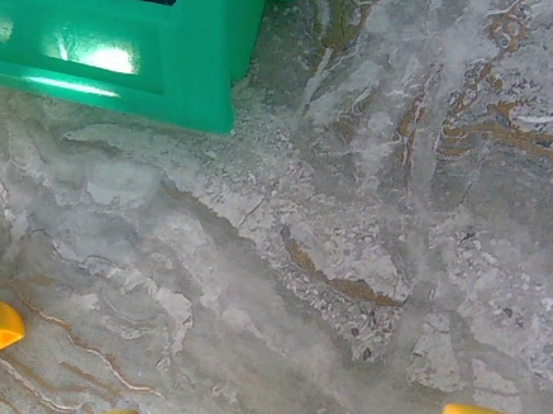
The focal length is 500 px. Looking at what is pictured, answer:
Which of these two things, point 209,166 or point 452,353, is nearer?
point 452,353

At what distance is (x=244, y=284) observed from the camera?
14.3 centimetres

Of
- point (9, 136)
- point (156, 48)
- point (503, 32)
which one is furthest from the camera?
point (9, 136)

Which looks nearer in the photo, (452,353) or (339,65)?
(452,353)

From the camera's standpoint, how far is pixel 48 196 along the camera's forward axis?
16.2cm

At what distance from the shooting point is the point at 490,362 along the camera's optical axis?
12.5cm

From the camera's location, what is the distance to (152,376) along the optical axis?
0.142m

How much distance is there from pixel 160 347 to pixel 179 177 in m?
0.052

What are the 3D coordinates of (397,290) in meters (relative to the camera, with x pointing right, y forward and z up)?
(0.033, 0.134, -0.023)

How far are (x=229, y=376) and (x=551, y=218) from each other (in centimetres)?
9.8

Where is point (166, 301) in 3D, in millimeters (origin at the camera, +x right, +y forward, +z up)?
(-33, 146, -28)

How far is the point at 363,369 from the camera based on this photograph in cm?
13.1

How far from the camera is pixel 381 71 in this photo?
15.0 centimetres

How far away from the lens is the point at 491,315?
0.128 metres

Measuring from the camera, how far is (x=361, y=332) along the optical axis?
133 mm

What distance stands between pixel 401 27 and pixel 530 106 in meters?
0.044

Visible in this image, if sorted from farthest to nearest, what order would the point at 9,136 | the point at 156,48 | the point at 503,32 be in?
the point at 9,136 → the point at 503,32 → the point at 156,48

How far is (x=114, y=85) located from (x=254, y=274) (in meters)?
0.063

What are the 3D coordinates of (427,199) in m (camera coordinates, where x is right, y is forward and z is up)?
(0.042, 0.138, 0.002)

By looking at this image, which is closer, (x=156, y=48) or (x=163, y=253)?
(x=156, y=48)

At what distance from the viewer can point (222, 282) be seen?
0.144 m

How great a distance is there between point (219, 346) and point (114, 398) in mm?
36

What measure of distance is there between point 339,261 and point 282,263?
0.016 metres
